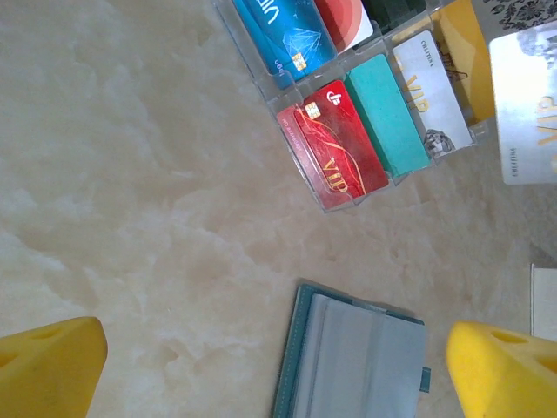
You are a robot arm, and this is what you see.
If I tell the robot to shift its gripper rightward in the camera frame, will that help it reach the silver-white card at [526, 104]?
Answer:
yes
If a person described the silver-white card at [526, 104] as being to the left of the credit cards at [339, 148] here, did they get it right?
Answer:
no
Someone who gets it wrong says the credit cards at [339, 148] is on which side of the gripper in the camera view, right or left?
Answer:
left
